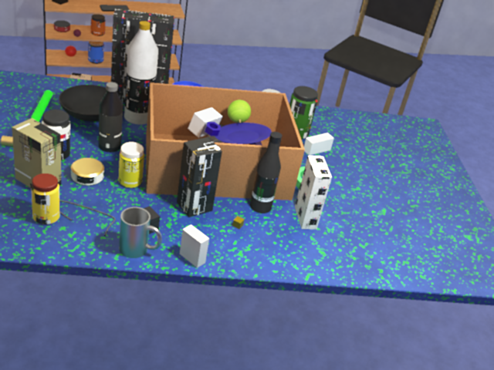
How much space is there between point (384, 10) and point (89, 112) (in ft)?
6.916

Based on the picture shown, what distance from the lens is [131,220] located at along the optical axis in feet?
5.023

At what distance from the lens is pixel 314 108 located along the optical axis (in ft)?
6.590

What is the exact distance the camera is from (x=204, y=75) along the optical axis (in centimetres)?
399.5

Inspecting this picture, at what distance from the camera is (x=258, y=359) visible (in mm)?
2316

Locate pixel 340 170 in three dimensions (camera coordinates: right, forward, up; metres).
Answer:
(0.283, 1.956, 0.043)

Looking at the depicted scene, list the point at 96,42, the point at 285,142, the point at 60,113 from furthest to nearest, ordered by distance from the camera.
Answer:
1. the point at 96,42
2. the point at 285,142
3. the point at 60,113

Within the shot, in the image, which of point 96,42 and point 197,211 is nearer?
point 197,211

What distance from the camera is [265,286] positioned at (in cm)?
153.9

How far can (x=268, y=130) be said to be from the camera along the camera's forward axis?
181.3cm

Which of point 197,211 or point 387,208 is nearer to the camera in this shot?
point 197,211

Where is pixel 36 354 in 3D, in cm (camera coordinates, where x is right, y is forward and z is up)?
(-71.0, 218.6, -57.4)

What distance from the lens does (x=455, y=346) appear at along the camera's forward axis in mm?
2514

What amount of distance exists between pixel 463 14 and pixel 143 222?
388.9cm

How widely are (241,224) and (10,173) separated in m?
0.624

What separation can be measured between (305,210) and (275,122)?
40.5cm

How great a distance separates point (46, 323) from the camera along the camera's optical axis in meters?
2.297

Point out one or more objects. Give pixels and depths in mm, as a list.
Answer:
- box (202, 121): 1807 mm
- mug (136, 234): 1476 mm
